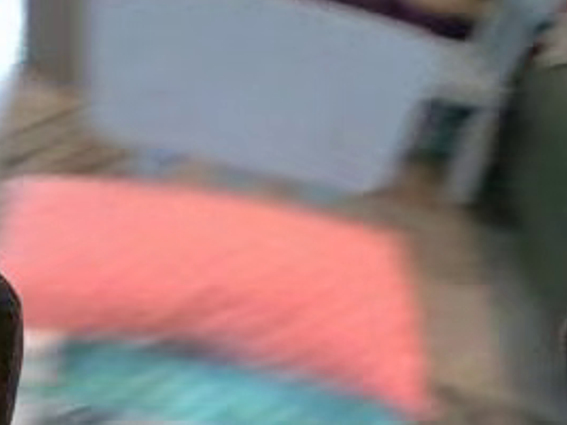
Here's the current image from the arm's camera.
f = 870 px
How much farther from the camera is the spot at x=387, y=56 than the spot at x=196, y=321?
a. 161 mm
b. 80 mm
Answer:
a. 161 mm
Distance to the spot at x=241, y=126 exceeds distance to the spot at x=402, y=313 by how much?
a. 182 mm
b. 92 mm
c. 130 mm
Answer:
c. 130 mm
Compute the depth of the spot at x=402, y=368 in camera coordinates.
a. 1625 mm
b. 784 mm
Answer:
b. 784 mm
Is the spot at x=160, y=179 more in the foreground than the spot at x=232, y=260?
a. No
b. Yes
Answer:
a. No
